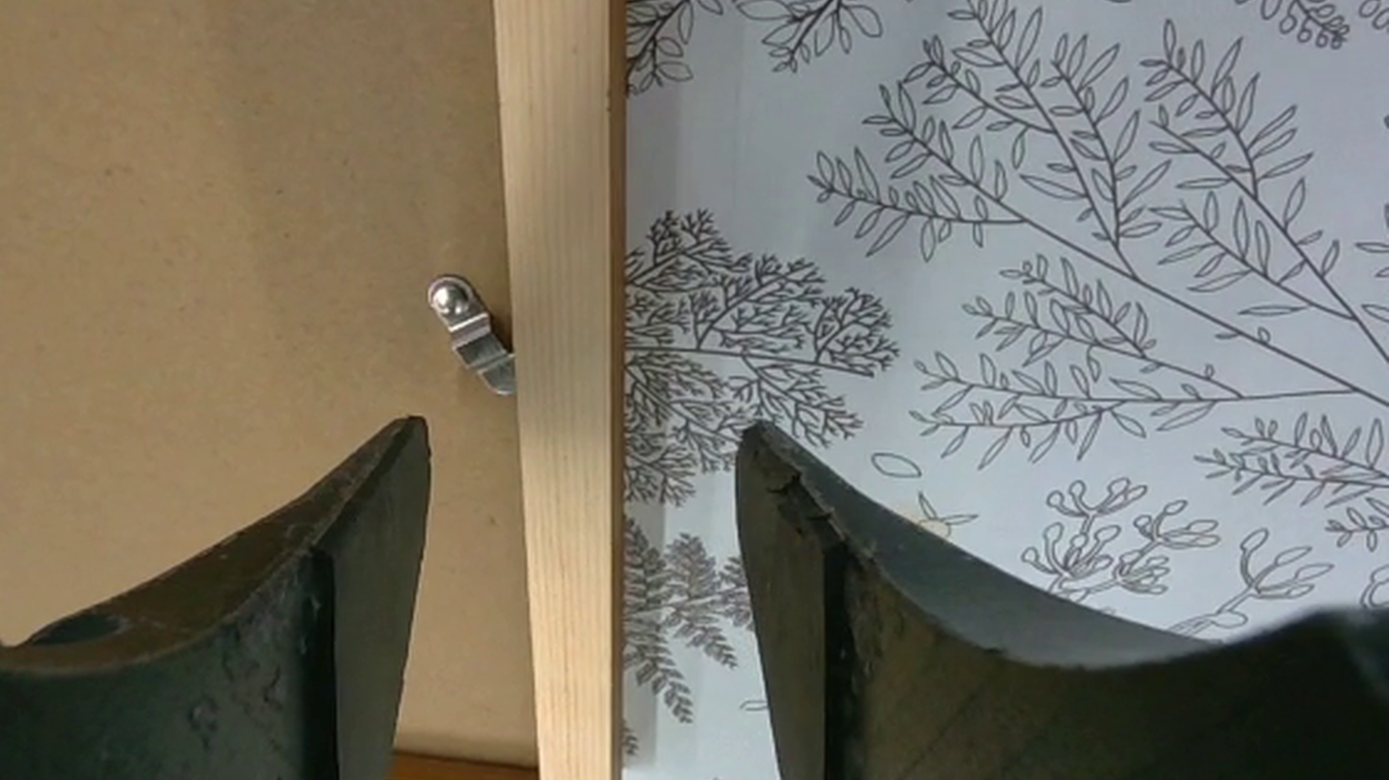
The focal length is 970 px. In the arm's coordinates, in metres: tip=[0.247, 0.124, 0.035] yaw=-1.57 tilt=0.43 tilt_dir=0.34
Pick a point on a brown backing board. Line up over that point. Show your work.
Brown backing board: at (154, 154)
Where the gripper would land: (587, 412)
Offset right in the image: about -0.075 m
Offset up in the image: about 0.036 m
Image right, in the arm's axes = (cos(yaw), sin(yaw)) = (cos(-1.57), sin(-1.57)) = (0.001, -1.000)
Image up, in the arm's axes = (-sin(yaw), cos(yaw)) = (1.000, 0.001)
Move = offset right * image right + offset up * image up = -0.075 * (0.001, -1.000) + 0.036 * (1.000, 0.001) = (0.036, 0.075) m
New position = tip + move = (0.247, 0.124) + (0.036, 0.075) = (0.283, 0.199) m
Length of the move = sqrt(0.036^2 + 0.075^2) = 0.083 m
Lined up already (within 0.02 m)? 0.083 >= 0.02, so no
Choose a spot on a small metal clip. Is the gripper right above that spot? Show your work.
Small metal clip: at (451, 295)
Where the gripper would land: (587, 412)
Offset right in the image: about -0.025 m
Offset up in the image: about 0.014 m
Image right, in the arm's axes = (cos(yaw), sin(yaw)) = (cos(-1.57), sin(-1.57)) = (0.001, -1.000)
Image up, in the arm's axes = (-sin(yaw), cos(yaw)) = (1.000, 0.001)
Move = offset right * image right + offset up * image up = -0.025 * (0.001, -1.000) + 0.014 * (1.000, 0.001) = (0.014, 0.025) m
New position = tip + move = (0.247, 0.124) + (0.014, 0.025) = (0.261, 0.149) m
Length of the move = sqrt(0.014^2 + 0.025^2) = 0.029 m
Lined up (within 0.02 m)? 0.029 >= 0.02, so no
